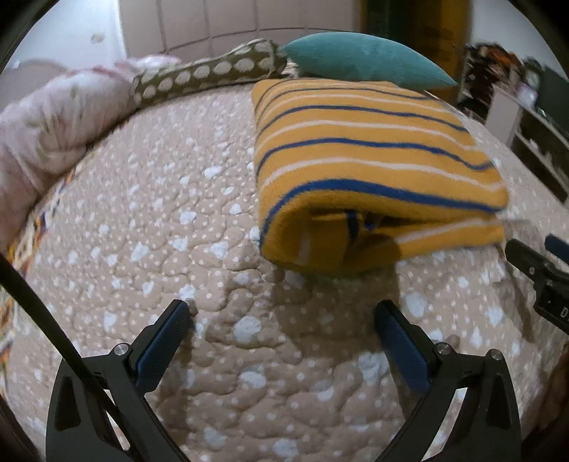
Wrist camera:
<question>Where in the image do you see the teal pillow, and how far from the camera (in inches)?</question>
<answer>(x=359, y=60), 13.2 in</answer>
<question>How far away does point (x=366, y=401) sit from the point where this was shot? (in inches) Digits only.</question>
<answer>2.9</answer>
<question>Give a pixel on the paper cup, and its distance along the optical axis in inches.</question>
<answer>Not in view.</answer>
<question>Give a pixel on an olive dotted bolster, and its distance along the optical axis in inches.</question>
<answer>(x=210, y=73), 15.1 in</answer>
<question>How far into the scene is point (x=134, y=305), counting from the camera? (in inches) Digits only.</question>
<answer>4.4</answer>
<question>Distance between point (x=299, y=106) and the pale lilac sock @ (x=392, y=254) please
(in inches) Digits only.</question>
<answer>No pale lilac sock in view.</answer>
